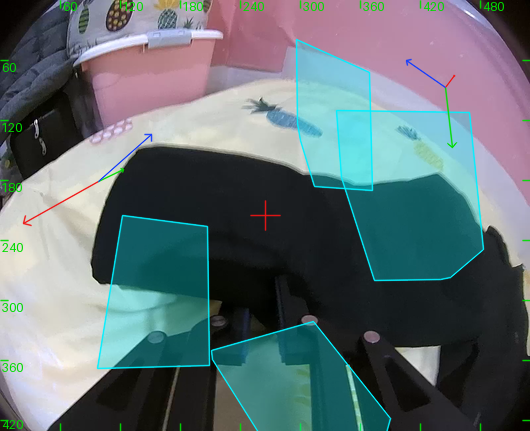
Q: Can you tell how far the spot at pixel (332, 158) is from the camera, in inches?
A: 8.2 inches
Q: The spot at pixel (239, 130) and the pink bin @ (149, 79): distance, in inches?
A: 14.2 inches
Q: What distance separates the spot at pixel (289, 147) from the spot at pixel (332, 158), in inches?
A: 2.0 inches
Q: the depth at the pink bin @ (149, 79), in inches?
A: 13.0 inches
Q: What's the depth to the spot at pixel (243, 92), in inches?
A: 11.8 inches
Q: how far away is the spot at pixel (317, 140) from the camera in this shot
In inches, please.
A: 8.9 inches
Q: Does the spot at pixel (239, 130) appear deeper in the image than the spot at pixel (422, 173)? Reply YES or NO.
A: NO
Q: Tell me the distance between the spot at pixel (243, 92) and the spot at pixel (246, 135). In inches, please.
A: 6.6 inches
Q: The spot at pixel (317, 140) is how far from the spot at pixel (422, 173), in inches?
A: 8.4 inches
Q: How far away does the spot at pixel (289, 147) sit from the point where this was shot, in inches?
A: 7.9 inches
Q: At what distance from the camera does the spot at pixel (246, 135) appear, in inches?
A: 8.0 inches
